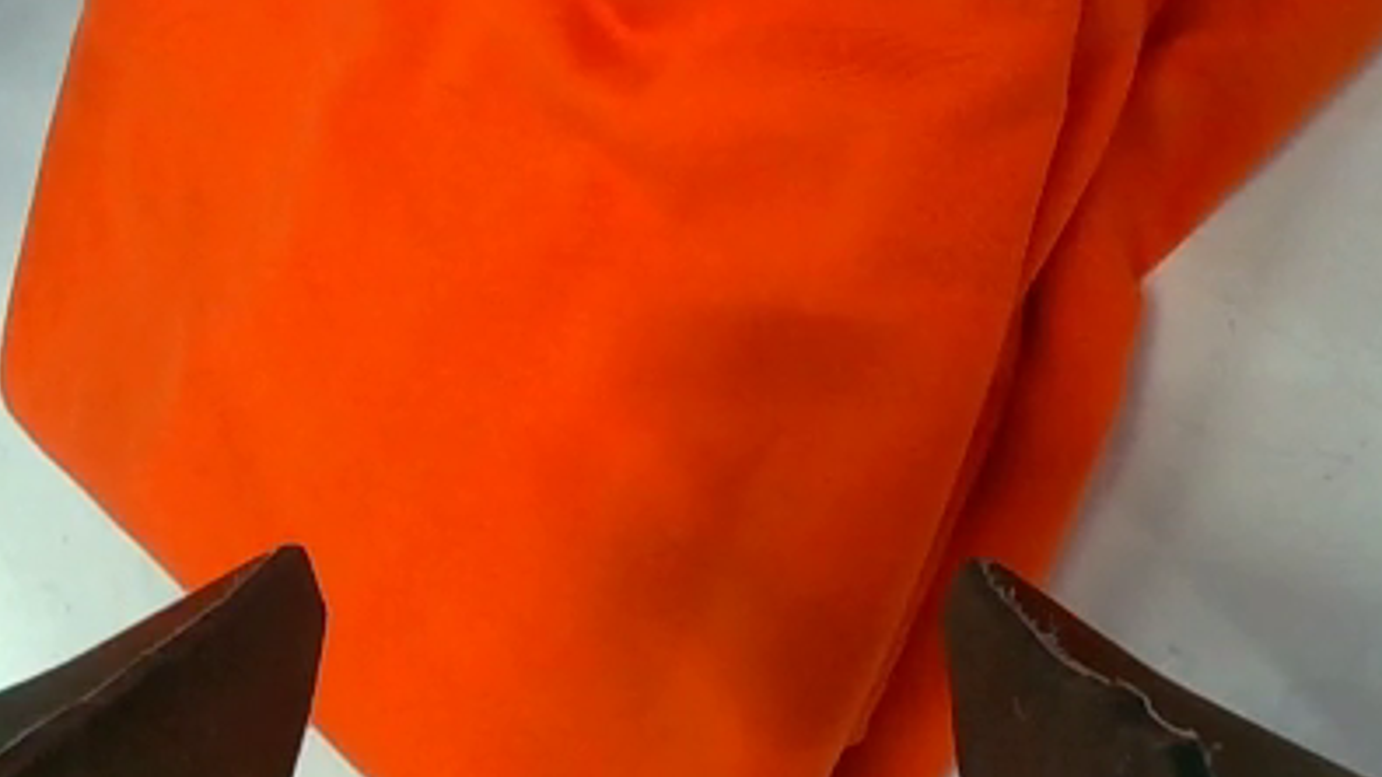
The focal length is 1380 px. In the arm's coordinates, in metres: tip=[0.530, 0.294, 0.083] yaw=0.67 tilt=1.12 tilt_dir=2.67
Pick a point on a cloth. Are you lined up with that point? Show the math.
Cloth: pixel (680, 33)
Where the gripper would land, going straight down: (780, 584)
Offset right in the image ≈ -0.013 m
Offset up in the image ≈ 0.072 m
Image right, in the arm's axes = (cos(yaw), sin(yaw)) = (cos(0.67), sin(0.67)) = (0.784, 0.621)
Image up, in the arm's axes = (-sin(yaw), cos(yaw)) = (-0.621, 0.784)
Move = offset right × image right + offset up × image up = -0.013 × (0.784, 0.621) + 0.072 × (-0.621, 0.784) = (-0.055, 0.048) m
New position = tip + move = (0.530, 0.294) + (-0.055, 0.048) = (0.475, 0.342) m
Distance to move = √((-0.055)² + 0.048²) = 0.073 m
Lined up (within 0.02 m)? 0.073 ≥ 0.02, so no
